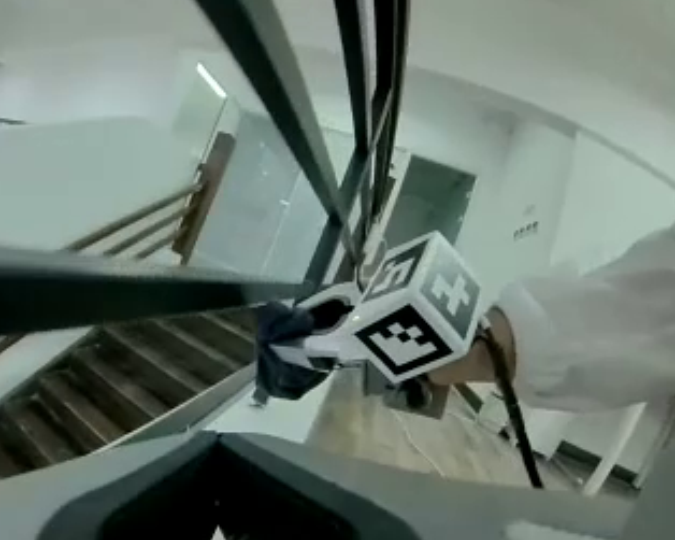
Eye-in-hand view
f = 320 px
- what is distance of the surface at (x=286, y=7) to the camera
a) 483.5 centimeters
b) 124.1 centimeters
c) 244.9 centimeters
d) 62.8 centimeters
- c
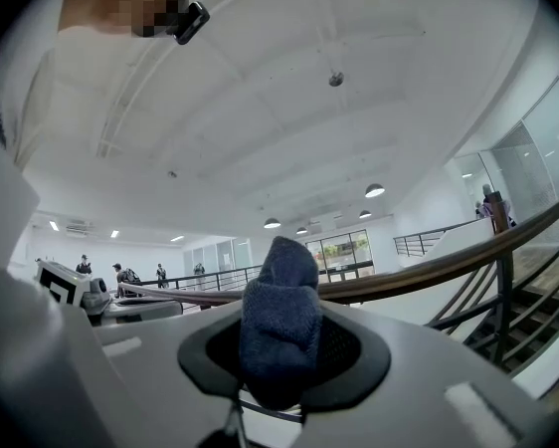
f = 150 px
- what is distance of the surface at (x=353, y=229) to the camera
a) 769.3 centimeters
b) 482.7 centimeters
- a
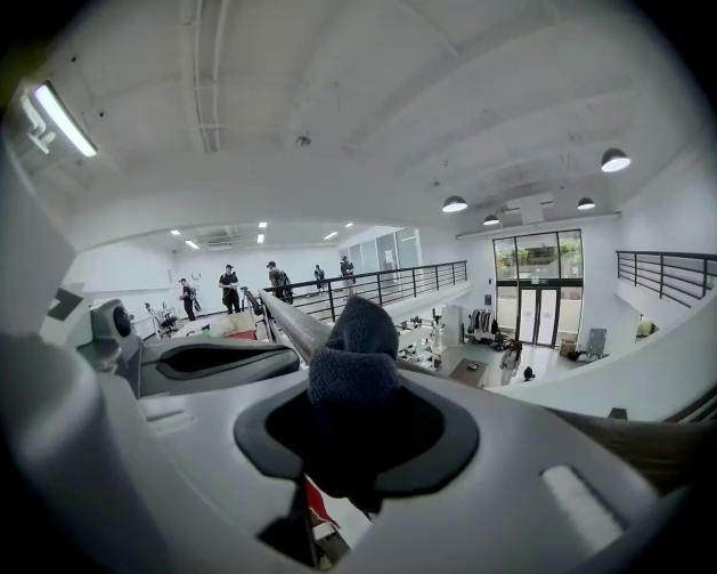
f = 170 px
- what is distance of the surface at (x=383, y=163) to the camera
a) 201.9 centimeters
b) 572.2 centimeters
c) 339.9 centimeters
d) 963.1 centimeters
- c
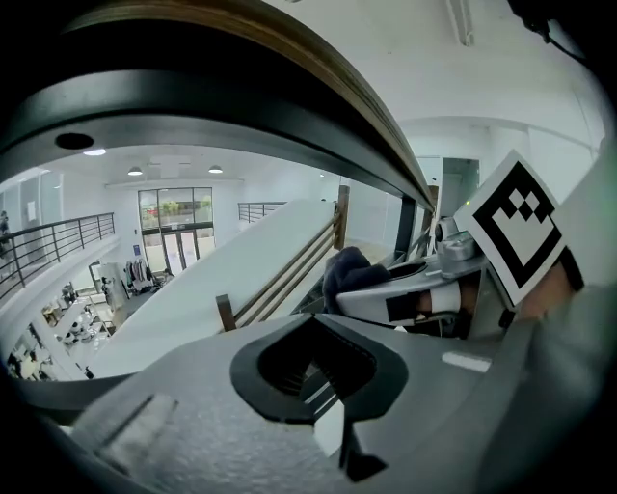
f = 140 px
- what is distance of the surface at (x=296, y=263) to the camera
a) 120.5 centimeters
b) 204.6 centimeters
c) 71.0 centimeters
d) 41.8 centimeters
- b
